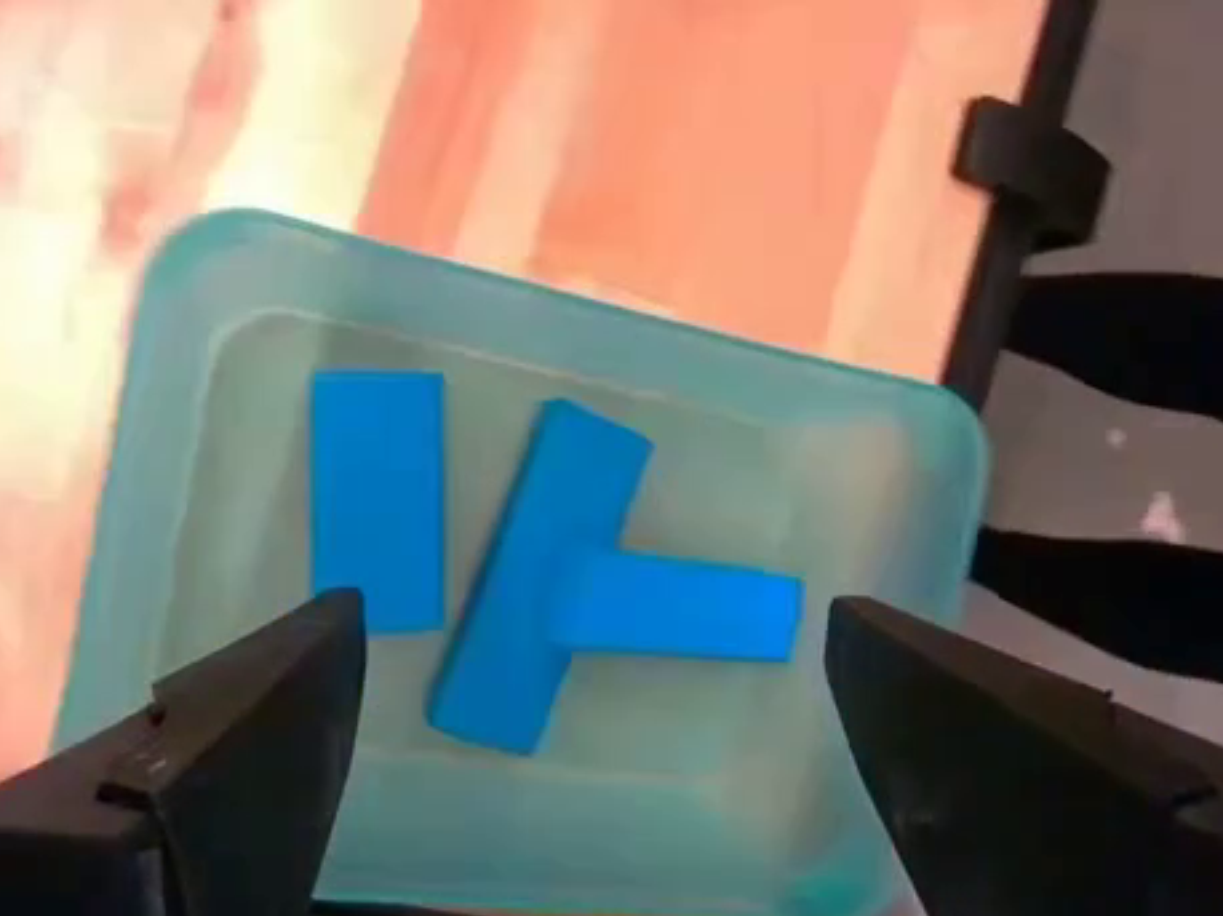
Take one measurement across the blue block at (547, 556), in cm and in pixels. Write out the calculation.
Actual size ≈ 9.3 cm
Edge pixels: (475, 744), (601, 417)
Size in the image = sqrt((601 - 475)^2 + (744 - 417)^2) = 350 px
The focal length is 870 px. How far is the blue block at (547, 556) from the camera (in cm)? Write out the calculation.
Distance from the camera = focal length * actual size / size in the image = 870 * 9.3 / 350 = 23.1 cm
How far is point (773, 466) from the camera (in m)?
0.262
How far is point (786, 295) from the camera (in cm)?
25.9
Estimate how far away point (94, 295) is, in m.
0.211
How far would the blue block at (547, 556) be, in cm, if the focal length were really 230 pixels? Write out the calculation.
Distance from the camera = focal length * actual size / size in the image = 230 * 9.3 / 350 = 6.1 cm
